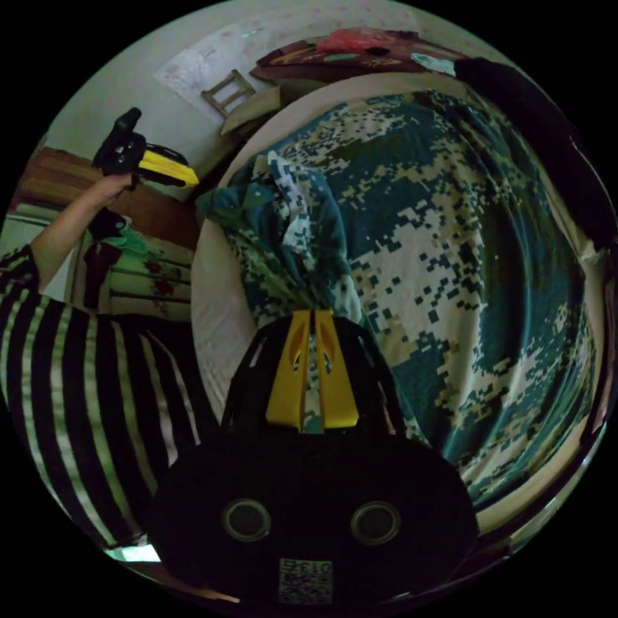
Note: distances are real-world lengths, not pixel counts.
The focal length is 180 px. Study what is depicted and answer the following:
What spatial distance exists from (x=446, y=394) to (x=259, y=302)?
243 mm

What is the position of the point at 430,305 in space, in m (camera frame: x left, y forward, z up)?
(-0.120, 0.159, 0.010)

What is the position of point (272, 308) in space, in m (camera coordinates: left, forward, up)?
(0.048, 0.217, 0.008)

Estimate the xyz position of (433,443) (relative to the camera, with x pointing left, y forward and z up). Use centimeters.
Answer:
(-14.1, 14.9, -14.8)

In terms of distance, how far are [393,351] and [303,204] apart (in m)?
0.197

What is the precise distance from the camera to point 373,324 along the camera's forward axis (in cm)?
18.0

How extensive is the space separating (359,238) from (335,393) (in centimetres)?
17.0

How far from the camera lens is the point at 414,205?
0.161 m

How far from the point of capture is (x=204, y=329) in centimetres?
26.3

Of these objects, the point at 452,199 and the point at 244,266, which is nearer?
the point at 452,199

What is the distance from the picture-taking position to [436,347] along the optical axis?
15.5 centimetres

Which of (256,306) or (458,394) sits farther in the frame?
(256,306)

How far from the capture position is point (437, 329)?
156 millimetres

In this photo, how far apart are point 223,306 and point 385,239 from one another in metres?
0.234

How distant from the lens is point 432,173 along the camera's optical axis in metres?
0.149

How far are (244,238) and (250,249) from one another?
2.1cm

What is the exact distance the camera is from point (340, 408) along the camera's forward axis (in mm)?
63

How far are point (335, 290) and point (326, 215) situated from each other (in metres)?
0.090

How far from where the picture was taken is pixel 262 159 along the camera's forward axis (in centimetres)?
21.6

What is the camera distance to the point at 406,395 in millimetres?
164

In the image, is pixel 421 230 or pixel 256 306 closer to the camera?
pixel 421 230
